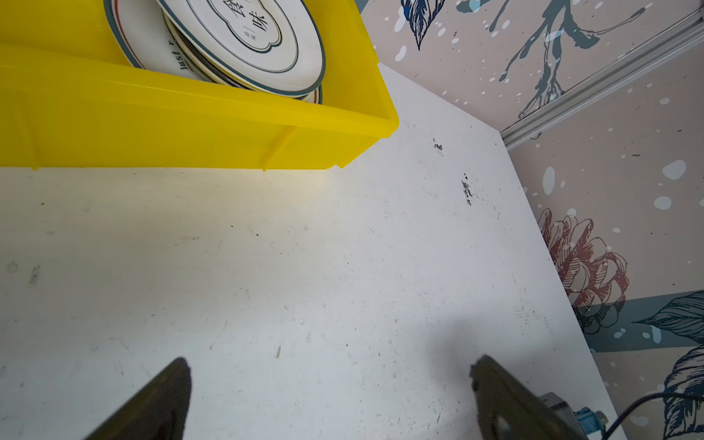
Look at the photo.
The distance from the camera to the surface at (154,349) comes out to 7.0 inches.
From the lens, the surface at (4,361) is about 5.4 inches away.
The surface at (613,70) is at a depth of 26.0 inches.
Compared with the surface at (122,81), the surface at (654,430) is farther from the lens by 18.6 inches.
